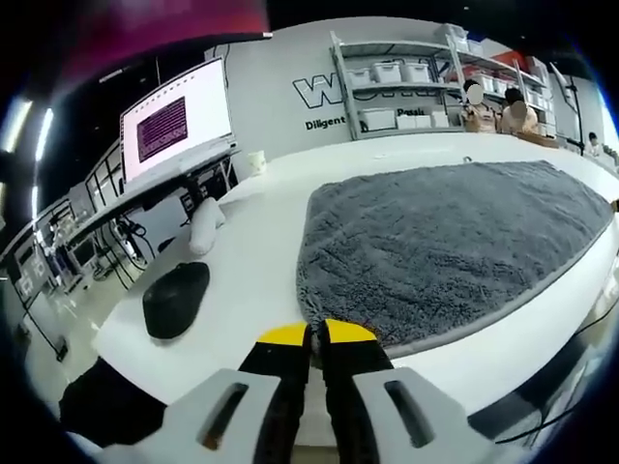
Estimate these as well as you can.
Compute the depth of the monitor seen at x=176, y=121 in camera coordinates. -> 33.9 centimeters
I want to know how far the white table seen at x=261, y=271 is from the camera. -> 19.4 centimeters
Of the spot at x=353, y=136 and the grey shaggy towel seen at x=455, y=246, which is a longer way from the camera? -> the spot at x=353, y=136
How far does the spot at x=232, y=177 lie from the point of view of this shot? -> 264.2 centimeters
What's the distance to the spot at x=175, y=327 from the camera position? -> 12.9 centimeters
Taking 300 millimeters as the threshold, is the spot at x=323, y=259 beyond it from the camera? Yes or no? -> no
